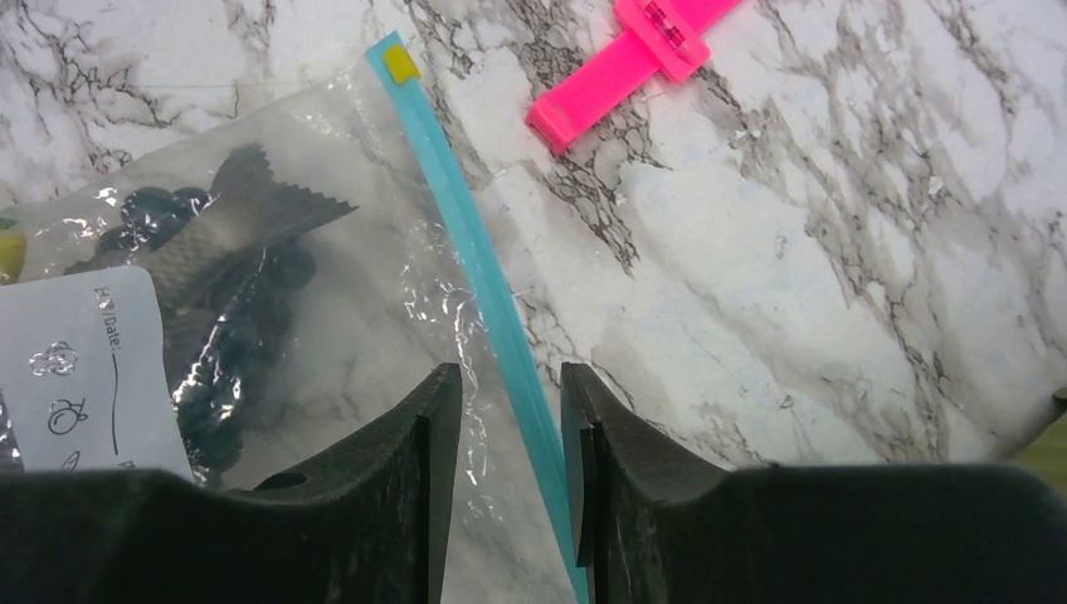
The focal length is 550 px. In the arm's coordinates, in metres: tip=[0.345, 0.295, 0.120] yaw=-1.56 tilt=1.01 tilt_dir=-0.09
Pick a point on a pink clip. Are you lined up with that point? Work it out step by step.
Pink clip: pixel (661, 44)
Going straight down, the gripper lands at: (482, 373)
Gap right in the image: about 0.084 m
Gap up in the image: about 0.157 m
Image right, in the arm's axes = (cos(yaw), sin(yaw)) = (cos(-1.56), sin(-1.56)) = (0.011, -1.000)
Image up, in the arm's axes = (-sin(yaw), cos(yaw)) = (1.000, 0.011)
Move = gap right * image right + gap up * image up = 0.084 * (0.011, -1.000) + 0.157 * (1.000, 0.011) = (0.158, -0.082) m
Goal = tip + move = (0.345, 0.295) + (0.158, -0.082) = (0.503, 0.213) m
Length of the move = sqrt(0.158^2 + (-0.082)^2) = 0.178 m
Lined up (within 0.02 m)? 0.178 >= 0.02, so no
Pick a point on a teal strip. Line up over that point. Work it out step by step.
Teal strip: pixel (449, 198)
Going straight down, the gripper lands at: (482, 373)
Gap right in the image: about -0.017 m
Gap up in the image: about 0.060 m
Image right, in the arm's axes = (cos(yaw), sin(yaw)) = (cos(-1.56), sin(-1.56)) = (0.011, -1.000)
Image up, in the arm's axes = (-sin(yaw), cos(yaw)) = (1.000, 0.011)
Move = gap right * image right + gap up * image up = -0.017 * (0.011, -1.000) + 0.060 * (1.000, 0.011) = (0.060, 0.018) m
Goal = tip + move = (0.345, 0.295) + (0.060, 0.018) = (0.405, 0.313) m
Length of the move = sqrt(0.060^2 + 0.018^2) = 0.063 m
Already lined up (within 0.02 m)? 0.063 >= 0.02, so no
